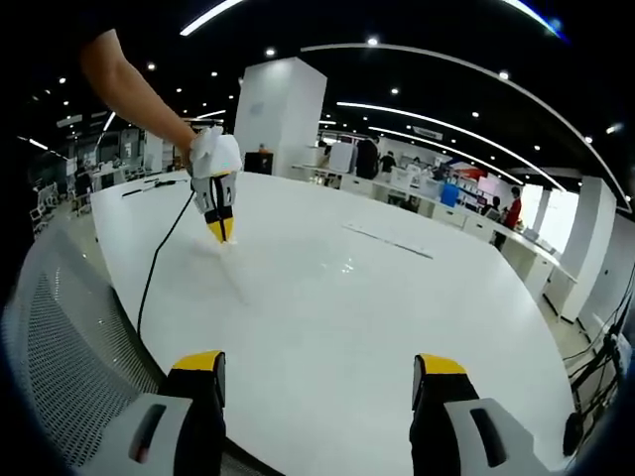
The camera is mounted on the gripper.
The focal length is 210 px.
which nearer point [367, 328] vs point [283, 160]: Point [367, 328].
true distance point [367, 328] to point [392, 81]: 4583 mm.
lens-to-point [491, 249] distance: 815 mm.
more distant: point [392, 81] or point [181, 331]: Point [392, 81].
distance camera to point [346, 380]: 200 mm.
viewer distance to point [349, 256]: 472 mm.
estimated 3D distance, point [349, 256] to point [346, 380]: 306 mm.
